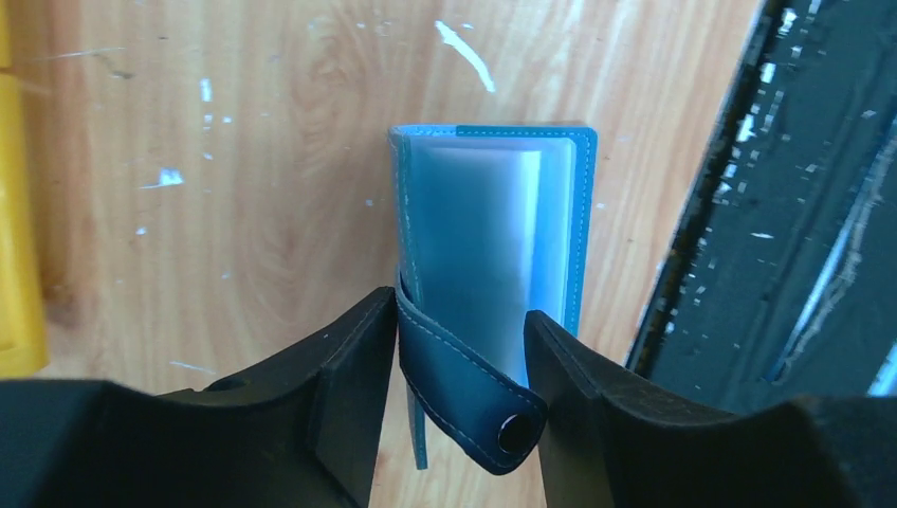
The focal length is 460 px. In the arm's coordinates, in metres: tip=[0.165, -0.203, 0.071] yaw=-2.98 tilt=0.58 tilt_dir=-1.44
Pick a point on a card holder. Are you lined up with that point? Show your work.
Card holder: pixel (493, 180)
Spot straight below the gripper: (454, 315)
Error right in the image ≈ 0.012 m
Error up in the image ≈ 0.043 m
Image right, in the arm's axes = (cos(yaw), sin(yaw)) = (cos(-2.98), sin(-2.98)) = (-0.987, -0.161)
Image up, in the arm's axes = (-sin(yaw), cos(yaw)) = (0.161, -0.987)
Move = error right · image right + error up · image up = 0.012 · (-0.987, -0.161) + 0.043 · (0.161, -0.987) = (-0.005, -0.044) m
Target = tip + move = (0.165, -0.203) + (-0.005, -0.044) = (0.160, -0.247) m
Length of the move = √((-0.005)² + (-0.044)²) = 0.044 m
Lined up (within 0.02 m)? 0.044 ≥ 0.02, so no
